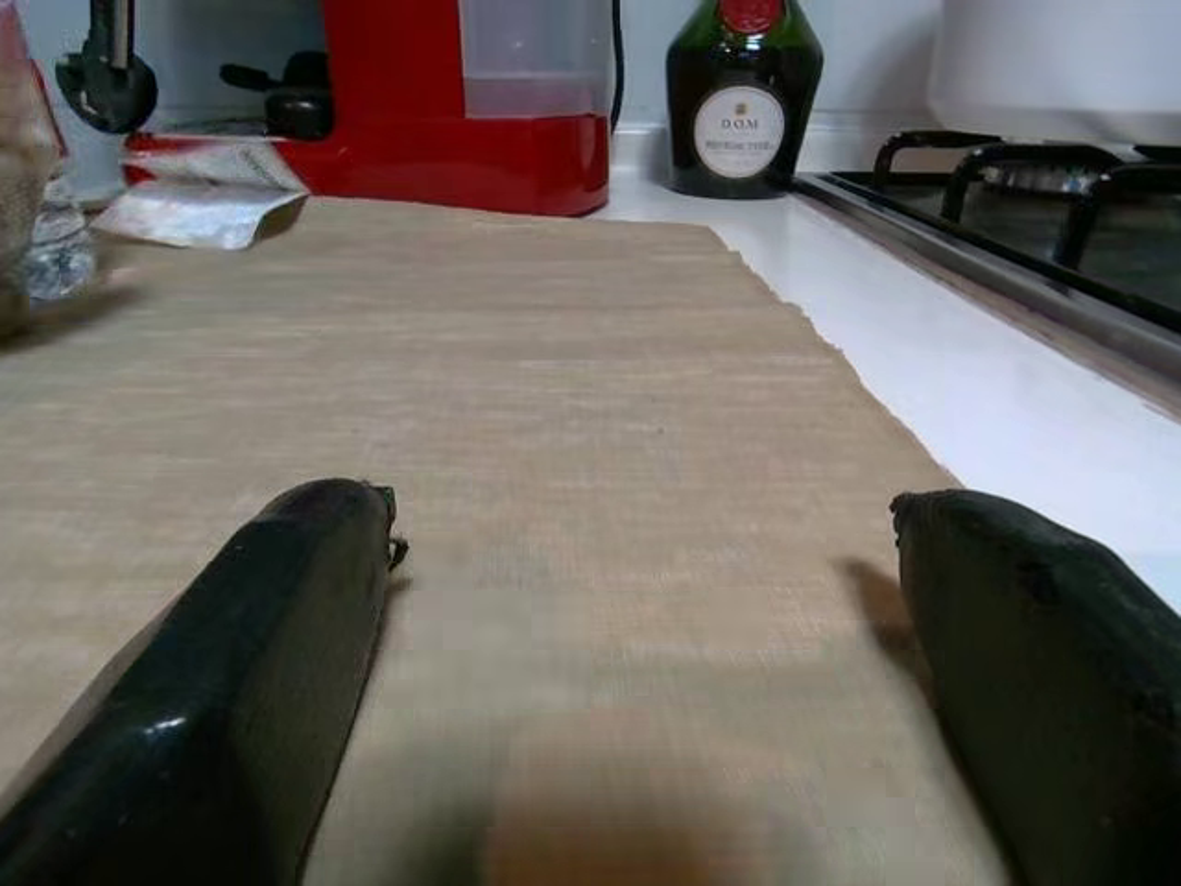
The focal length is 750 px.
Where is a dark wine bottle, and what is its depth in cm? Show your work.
Pixel: (748, 56)
Edges: (668, 99), (812, 99)
Span in the image = 812 − 668 = 144 px
Real span ≈ 9.0 cm
Distance = focal length × real span ÷ span in the image = 750 × 9.0 ÷ 144 = 46.9 cm
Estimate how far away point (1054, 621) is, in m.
0.067
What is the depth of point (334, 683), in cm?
7.8
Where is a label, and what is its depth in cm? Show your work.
Pixel: (740, 128)
Edges: (694, 132), (785, 132)
Span in the image = 785 − 694 = 91 px
Real span ≈ 5.6 cm
Distance = focal length × real span ÷ span in the image = 750 × 5.6 ÷ 91 = 46.2 cm
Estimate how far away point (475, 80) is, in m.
0.357
